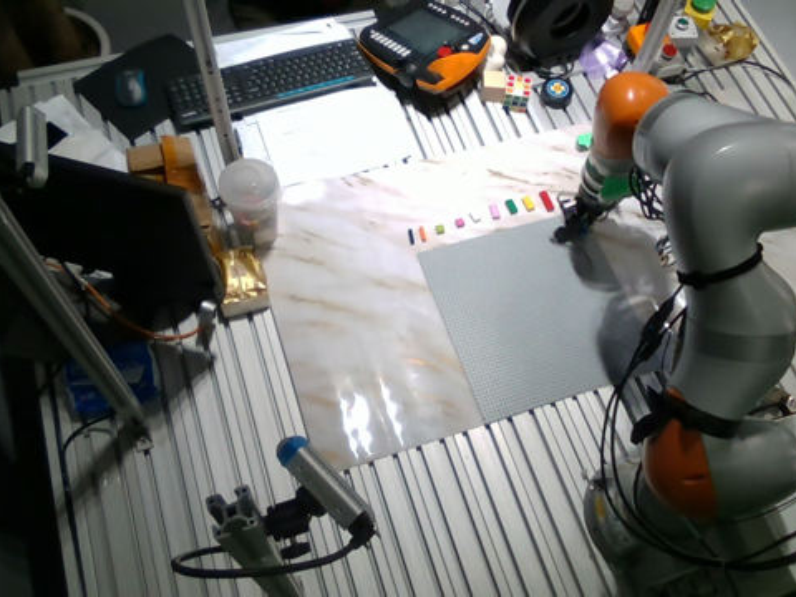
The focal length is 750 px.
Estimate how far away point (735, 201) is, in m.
0.858
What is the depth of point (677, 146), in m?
1.024
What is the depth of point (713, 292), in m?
0.913
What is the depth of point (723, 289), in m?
0.903
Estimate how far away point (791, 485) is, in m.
0.979
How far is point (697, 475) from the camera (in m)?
0.954
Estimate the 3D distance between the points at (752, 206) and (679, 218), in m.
0.081
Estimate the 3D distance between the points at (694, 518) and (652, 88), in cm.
66.2
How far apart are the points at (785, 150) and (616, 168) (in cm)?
48.7
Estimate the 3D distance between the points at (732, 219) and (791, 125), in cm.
13.6
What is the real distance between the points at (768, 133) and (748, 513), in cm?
47.6
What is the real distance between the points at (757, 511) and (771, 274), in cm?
31.0
